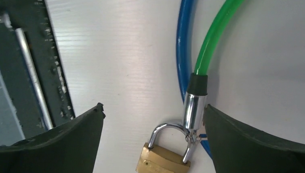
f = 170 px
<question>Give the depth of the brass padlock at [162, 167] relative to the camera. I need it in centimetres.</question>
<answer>The brass padlock at [162, 167] sits about 23.4 centimetres away.</answer>
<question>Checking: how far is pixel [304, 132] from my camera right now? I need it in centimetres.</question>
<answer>It's roughly 18.1 centimetres from the lens.</answer>
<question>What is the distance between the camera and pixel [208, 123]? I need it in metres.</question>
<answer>0.136 metres from the camera.</answer>
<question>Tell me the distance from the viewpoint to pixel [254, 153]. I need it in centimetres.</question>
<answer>That's 7.3 centimetres.</answer>
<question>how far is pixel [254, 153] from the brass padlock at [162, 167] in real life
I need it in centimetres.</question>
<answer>I'd say 18.3 centimetres.</answer>
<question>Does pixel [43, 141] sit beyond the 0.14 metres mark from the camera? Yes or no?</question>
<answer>no</answer>
